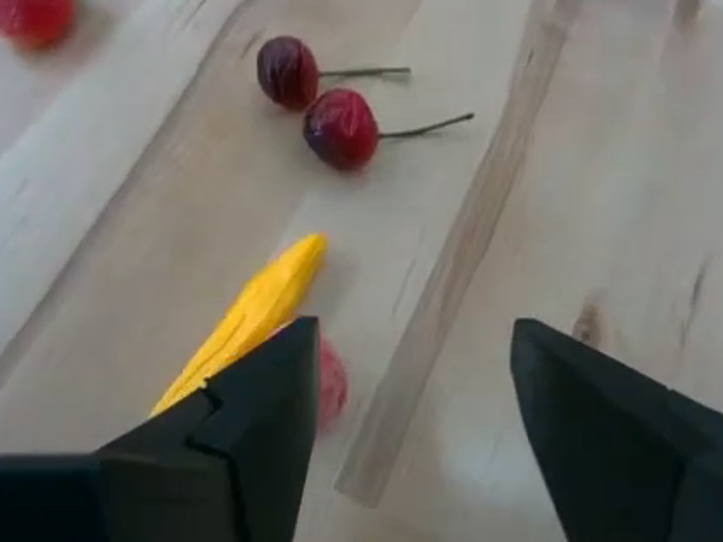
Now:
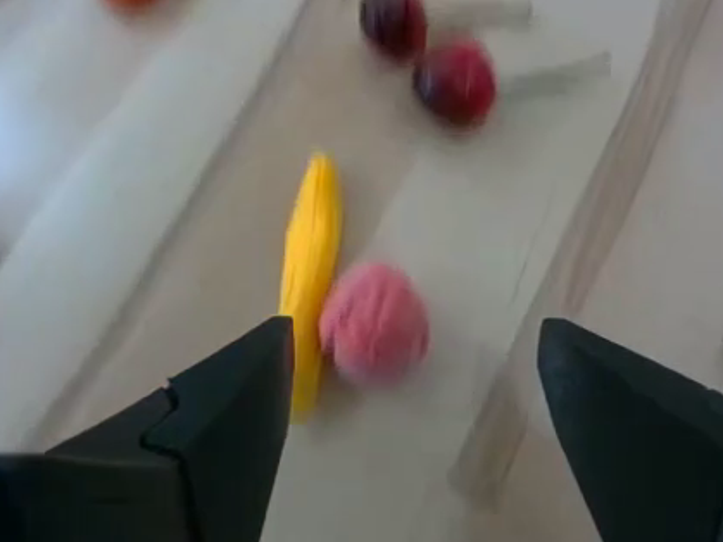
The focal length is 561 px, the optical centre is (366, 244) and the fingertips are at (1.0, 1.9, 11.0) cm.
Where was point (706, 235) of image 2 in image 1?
[553, 260]
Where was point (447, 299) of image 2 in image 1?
[333, 323]
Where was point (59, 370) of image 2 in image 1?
out of view
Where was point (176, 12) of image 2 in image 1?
[82, 56]
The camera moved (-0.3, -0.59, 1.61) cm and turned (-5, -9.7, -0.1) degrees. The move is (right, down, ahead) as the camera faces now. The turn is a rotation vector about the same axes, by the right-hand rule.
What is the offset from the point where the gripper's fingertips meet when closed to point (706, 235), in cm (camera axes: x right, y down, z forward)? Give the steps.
Match in image 1: (553, 260)
Lens distortion: small, but there's too little parallax to triangulate reliably
Estimated depth ≈ 14.1 cm
Right of the camera = (x - centre x) * depth / focal length = (706 - 366) * 14.1 / 561 = 8.5 cm
Down from the camera = (y - centre y) * depth / focal length = (235 - 244) * 14.1 / 561 = -0.2 cm
From the fingertips = (right, down, depth) - fingertips = (8.5, -0.2, 14.1) - (1.0, 1.9, 11.0) = (7.5, -2.1, 3.1) cm
Between the fingers? no
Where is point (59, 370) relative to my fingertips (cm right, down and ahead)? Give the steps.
Match in image 1: out of view, so can't triangulate
Estimated depth ≈ 14.3 cm
Right of the camera = (x - centre x) * depth / focal length = (59 - 366) * 14.3 / 561 = -7.8 cm
Down from the camera = (y - centre y) * depth / focal length = (370 - 244) * 14.3 / 561 = 3.2 cm
From the fingertips = (right, down, depth) - fingertips = (-7.8, 3.2, 14.3) - (1.0, 1.9, 11.0) = (-8.8, 1.3, 3.3) cm
Between the fingers? no
